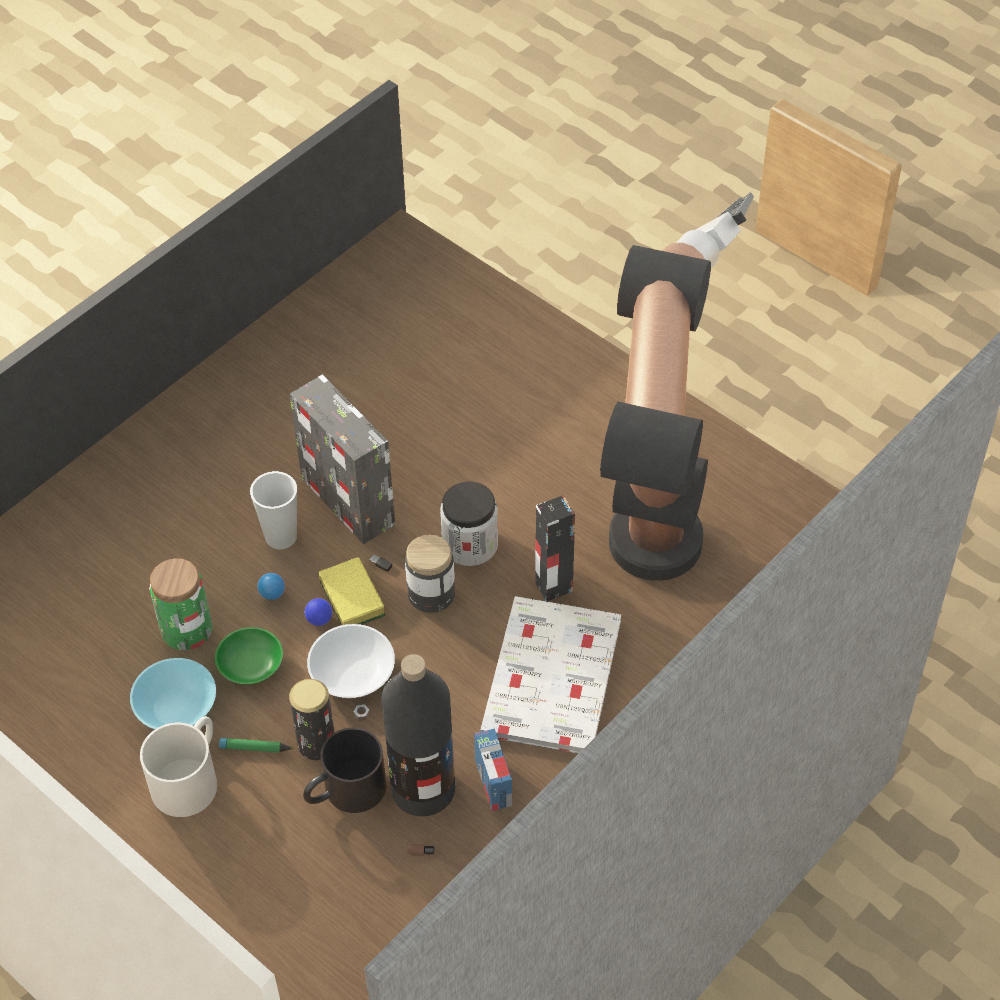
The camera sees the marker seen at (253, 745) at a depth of 2.79 metres.
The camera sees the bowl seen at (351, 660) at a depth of 2.88 metres.
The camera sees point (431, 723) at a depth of 2.55 metres.
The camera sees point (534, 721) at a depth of 2.80 metres.
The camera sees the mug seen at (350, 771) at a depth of 2.77 metres.
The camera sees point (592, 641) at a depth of 2.88 metres.
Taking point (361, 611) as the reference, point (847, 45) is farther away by 1.78 metres.
